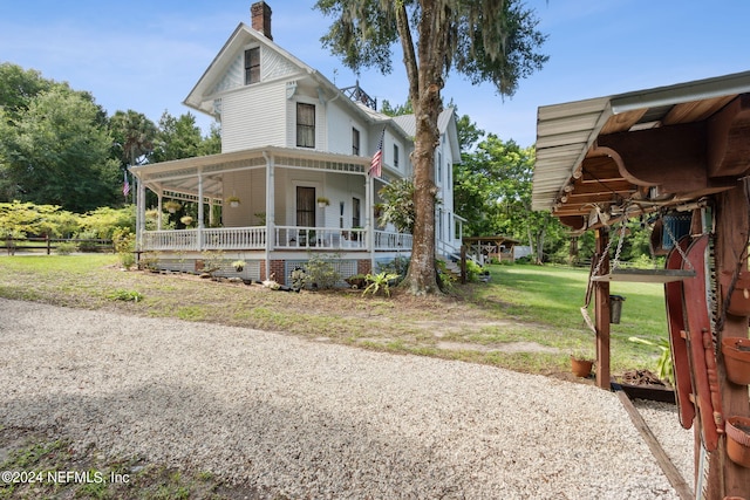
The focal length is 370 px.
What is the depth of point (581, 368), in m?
4.754
